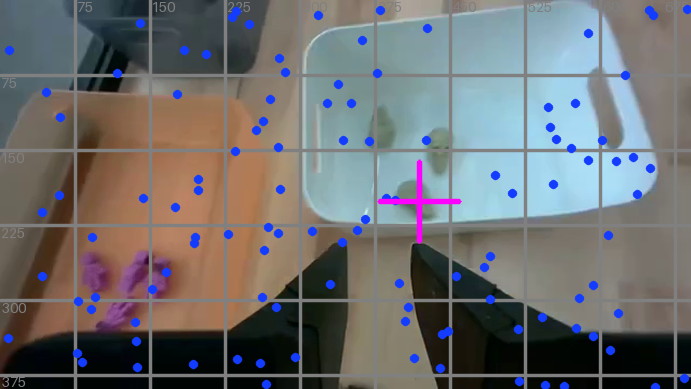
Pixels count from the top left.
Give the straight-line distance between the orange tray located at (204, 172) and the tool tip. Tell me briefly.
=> Straight-line range from the fingertips to the orange tray located at (204, 172): 24.6 centimetres.
